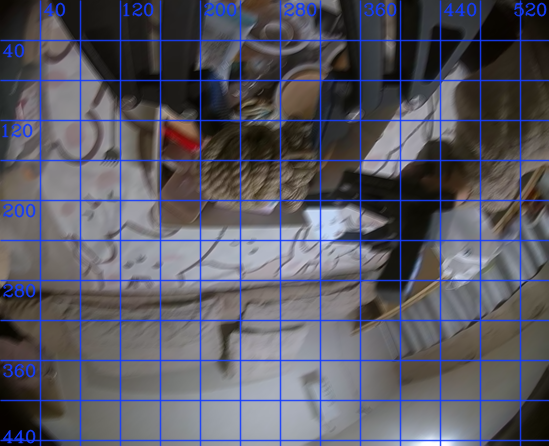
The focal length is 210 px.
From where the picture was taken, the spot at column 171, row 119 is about 21 cm away.
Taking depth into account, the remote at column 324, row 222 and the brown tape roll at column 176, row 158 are 20 cm apart.
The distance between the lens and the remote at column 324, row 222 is 27 cm.
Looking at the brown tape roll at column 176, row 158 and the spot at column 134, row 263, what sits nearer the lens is the brown tape roll at column 176, row 158.
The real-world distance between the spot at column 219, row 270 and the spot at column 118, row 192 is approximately 39 cm.
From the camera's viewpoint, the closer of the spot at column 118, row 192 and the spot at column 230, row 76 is the spot at column 230, row 76.
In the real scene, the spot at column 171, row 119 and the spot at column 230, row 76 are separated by 9 cm, point to point.
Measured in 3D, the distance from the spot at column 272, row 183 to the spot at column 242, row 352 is 96 cm.
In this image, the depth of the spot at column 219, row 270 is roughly 61 cm.
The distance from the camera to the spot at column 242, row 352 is 79 cm.
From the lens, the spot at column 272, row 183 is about 9 cm away.
